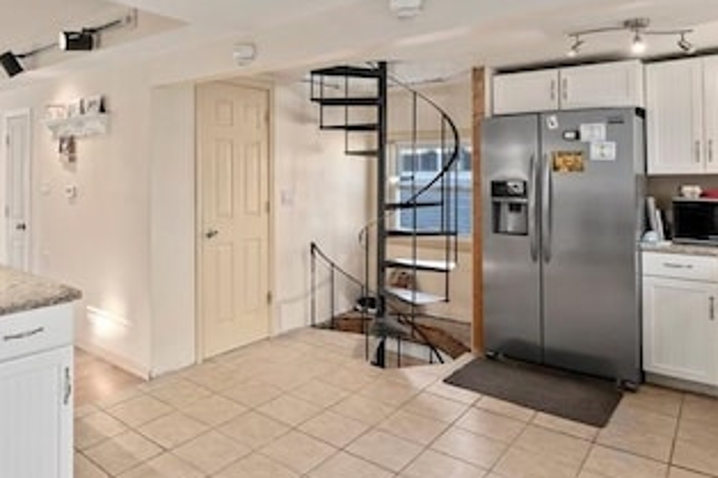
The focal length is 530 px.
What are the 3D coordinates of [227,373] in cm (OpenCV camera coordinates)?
(-97, 93, 372)

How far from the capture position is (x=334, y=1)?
8.53ft

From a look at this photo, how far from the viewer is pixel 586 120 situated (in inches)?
151

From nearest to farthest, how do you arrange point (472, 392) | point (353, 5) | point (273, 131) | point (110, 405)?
point (353, 5)
point (110, 405)
point (472, 392)
point (273, 131)

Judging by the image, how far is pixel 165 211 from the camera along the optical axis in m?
3.58

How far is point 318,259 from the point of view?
5.07 metres

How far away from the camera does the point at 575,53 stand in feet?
12.2

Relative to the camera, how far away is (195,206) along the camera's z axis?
3.80 meters

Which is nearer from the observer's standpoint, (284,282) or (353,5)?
(353,5)

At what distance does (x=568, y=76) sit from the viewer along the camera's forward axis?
400cm

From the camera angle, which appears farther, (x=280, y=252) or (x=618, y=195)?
(x=280, y=252)

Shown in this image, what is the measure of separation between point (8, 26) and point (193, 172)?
8.55 ft

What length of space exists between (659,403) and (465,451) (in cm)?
149

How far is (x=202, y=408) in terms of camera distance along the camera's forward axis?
3.18 m

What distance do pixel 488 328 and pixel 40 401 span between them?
126 inches

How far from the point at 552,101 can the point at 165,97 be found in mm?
2731

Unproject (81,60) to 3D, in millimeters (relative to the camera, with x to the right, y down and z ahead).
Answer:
(-2161, -1385, 3667)

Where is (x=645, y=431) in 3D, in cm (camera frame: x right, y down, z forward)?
(146, 100, 336)

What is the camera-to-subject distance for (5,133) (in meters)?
4.69

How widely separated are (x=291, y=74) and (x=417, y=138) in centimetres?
199

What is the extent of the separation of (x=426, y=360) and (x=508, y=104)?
2.01 m

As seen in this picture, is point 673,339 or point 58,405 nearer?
point 58,405

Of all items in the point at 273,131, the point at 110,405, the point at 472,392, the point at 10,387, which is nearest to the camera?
the point at 10,387
